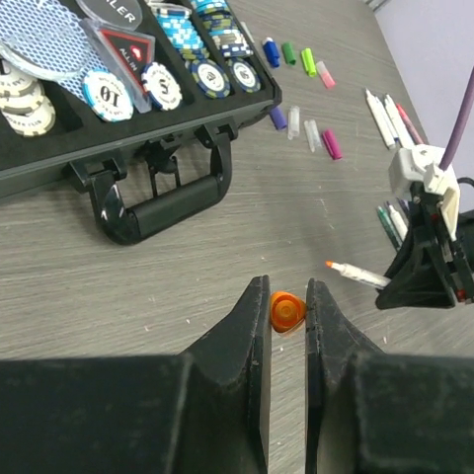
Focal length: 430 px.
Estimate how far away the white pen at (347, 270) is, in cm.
44.3
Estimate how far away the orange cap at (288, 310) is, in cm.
13.9
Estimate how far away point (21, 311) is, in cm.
25.9
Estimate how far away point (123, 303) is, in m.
0.30
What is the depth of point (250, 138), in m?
0.46
